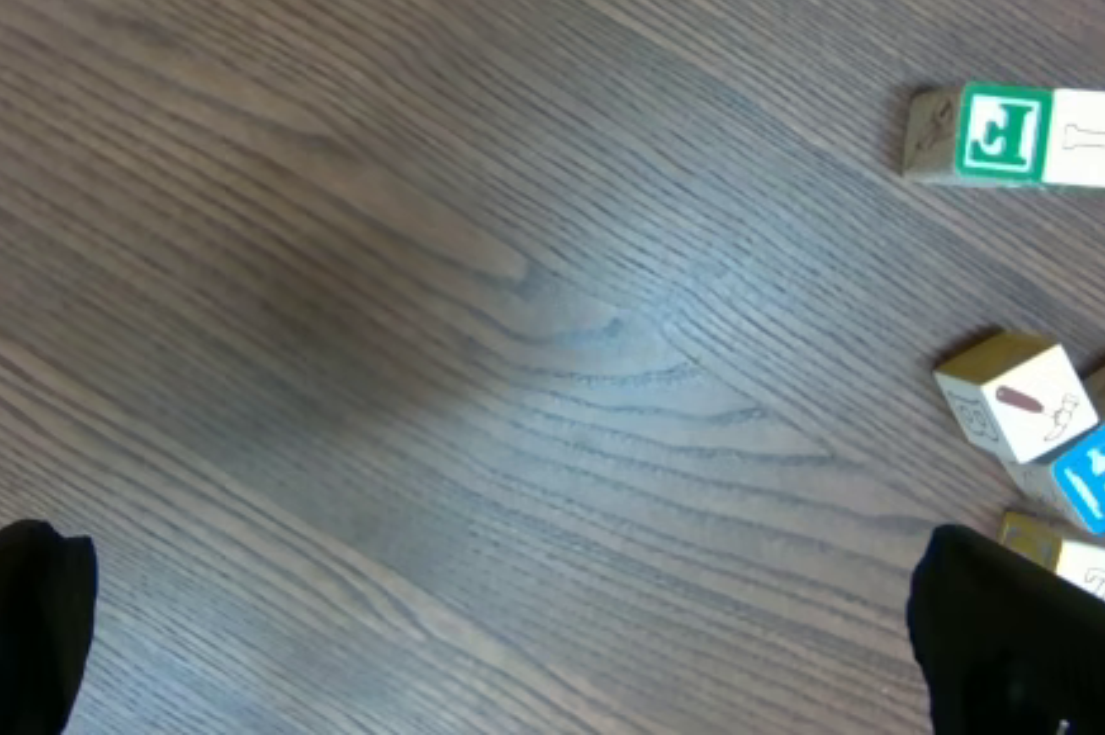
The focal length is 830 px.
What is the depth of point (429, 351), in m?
0.297
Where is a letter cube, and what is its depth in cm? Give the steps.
Pixel: (1012, 383)
Endpoints: (987, 340), (1046, 452)
Size in pixels = √((1046 - 987)² + (452 - 340)²) = 127 px
Physical size ≈ 4.2 cm
Depth = focal length · physical size / size in pixels = 830 · 4.2 / 127 = 27.4 cm
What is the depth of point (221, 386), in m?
0.296
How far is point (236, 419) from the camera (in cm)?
29.7
